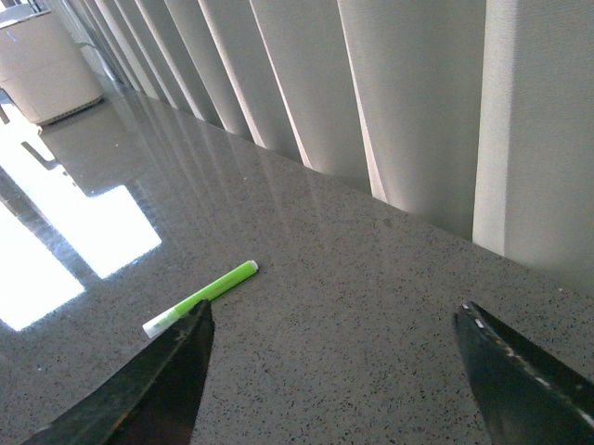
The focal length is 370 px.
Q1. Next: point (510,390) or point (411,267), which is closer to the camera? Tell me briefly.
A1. Point (510,390), it seems.

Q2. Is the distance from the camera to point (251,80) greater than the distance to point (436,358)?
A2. Yes.

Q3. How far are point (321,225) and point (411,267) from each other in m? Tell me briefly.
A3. ~0.129 m

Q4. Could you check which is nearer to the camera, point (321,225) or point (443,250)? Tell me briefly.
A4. Point (443,250) is the nearer one.

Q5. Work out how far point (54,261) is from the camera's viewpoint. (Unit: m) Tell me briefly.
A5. Its depth is about 0.554 m.

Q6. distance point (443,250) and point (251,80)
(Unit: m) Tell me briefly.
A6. approx 0.400 m

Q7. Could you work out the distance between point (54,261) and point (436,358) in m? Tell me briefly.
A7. Around 0.549 m.

